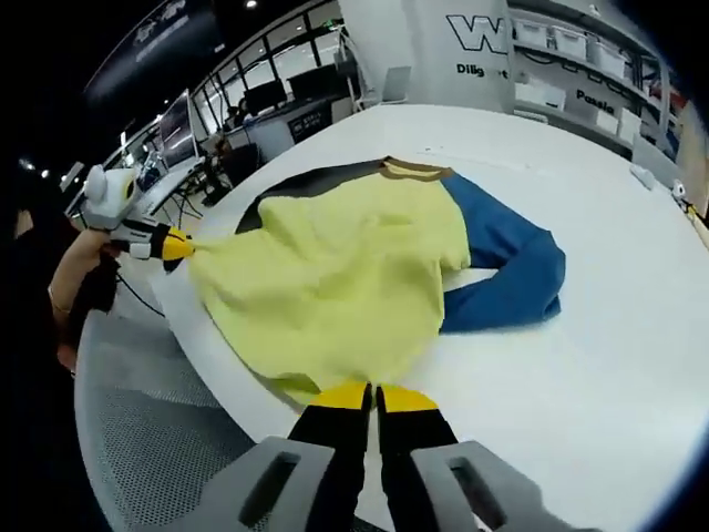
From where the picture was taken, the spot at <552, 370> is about 15 cm away.
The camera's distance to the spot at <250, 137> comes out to 195 cm.
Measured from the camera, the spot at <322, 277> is 24 cm away.
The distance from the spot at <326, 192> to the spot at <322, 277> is 23 cm.
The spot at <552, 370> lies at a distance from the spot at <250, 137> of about 278 cm.
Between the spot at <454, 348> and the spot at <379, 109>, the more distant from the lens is the spot at <379, 109>.
